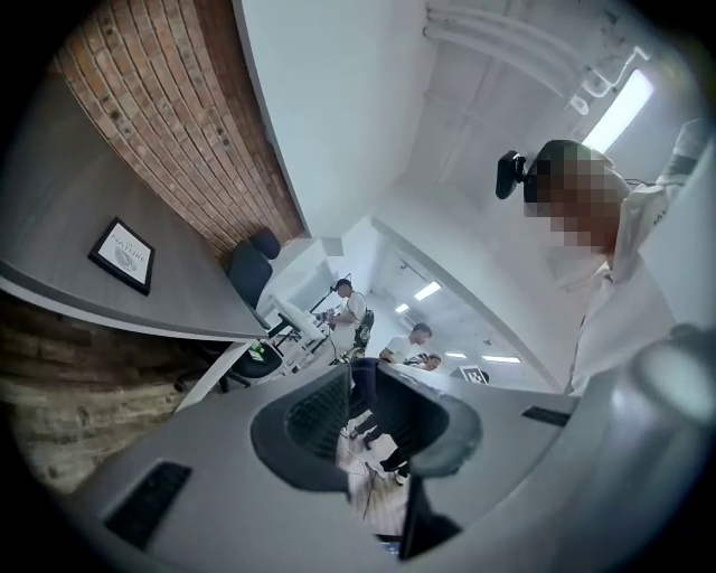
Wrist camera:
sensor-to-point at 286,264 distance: 1.5 m
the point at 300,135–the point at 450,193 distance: 2.1 m
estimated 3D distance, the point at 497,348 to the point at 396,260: 3.5 m
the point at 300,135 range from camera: 0.8 m
